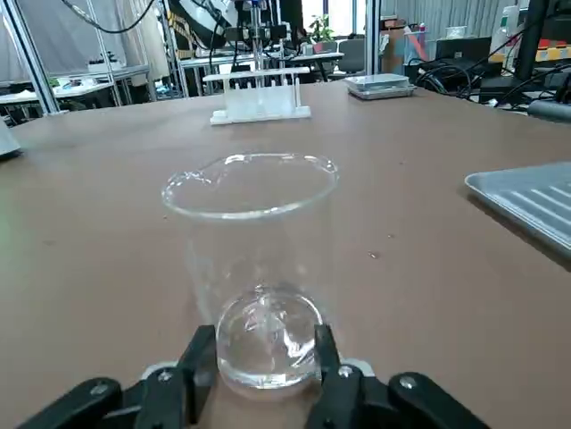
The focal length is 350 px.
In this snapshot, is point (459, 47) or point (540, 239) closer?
point (540, 239)

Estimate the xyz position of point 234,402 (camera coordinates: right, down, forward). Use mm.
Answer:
(-25, 89, 164)

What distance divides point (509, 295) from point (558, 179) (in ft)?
0.675

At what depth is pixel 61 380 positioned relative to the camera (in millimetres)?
184

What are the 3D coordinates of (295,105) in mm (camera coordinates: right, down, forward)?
(20, -245, 764)

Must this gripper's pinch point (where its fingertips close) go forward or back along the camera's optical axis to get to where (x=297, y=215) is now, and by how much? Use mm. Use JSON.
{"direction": "forward", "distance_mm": 26}

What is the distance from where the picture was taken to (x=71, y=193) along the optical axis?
44.9cm

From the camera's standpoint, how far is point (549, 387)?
0.157 m

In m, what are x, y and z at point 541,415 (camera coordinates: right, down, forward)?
(0.108, 0.085, 0.147)

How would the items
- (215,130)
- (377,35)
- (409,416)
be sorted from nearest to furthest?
1. (409,416)
2. (215,130)
3. (377,35)

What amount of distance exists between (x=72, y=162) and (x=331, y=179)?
493 mm

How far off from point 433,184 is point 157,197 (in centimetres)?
31.3

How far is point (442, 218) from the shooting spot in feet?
0.997

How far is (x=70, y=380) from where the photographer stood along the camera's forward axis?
0.184m

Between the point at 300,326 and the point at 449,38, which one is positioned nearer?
the point at 300,326

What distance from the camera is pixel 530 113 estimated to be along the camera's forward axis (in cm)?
62.1

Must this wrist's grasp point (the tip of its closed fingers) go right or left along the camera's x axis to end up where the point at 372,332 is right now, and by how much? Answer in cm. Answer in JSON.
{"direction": "right", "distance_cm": 5.7}

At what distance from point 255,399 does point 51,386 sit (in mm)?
111

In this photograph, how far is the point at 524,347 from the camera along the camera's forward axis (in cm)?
17.7

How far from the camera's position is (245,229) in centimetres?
17.9

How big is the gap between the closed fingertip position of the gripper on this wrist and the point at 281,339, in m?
0.028

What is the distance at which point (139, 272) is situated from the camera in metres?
0.271

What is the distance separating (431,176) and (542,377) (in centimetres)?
26.5

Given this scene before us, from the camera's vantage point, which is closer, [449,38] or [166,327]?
[166,327]

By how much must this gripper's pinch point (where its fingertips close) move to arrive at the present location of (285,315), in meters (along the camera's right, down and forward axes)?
(0.008, 0.000, 0.033)

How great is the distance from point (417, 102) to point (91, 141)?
728 mm

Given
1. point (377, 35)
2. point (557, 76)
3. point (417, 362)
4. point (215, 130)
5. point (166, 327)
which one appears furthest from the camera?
point (377, 35)
